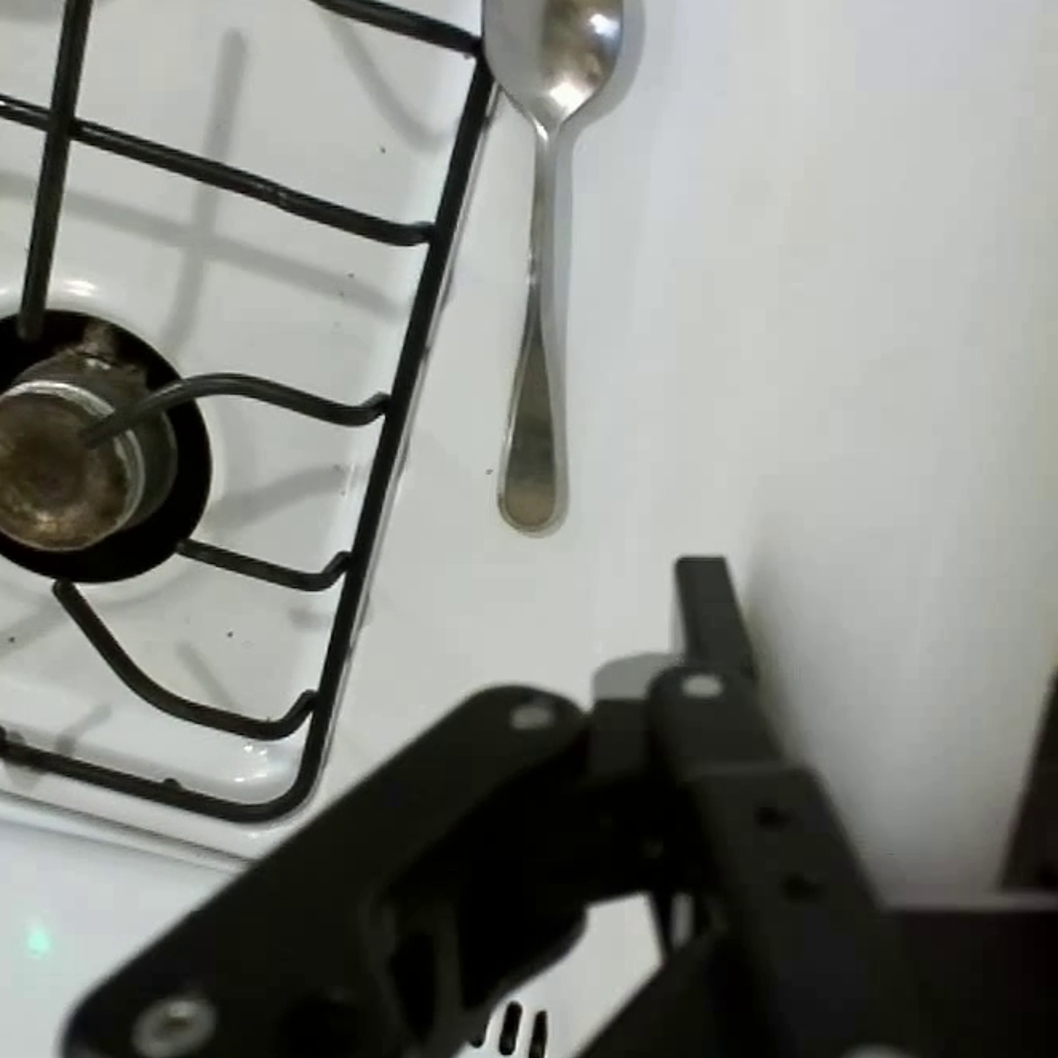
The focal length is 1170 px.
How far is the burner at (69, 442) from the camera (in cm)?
42.6
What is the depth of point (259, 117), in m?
0.386
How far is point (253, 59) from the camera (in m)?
0.381
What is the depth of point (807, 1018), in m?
0.073
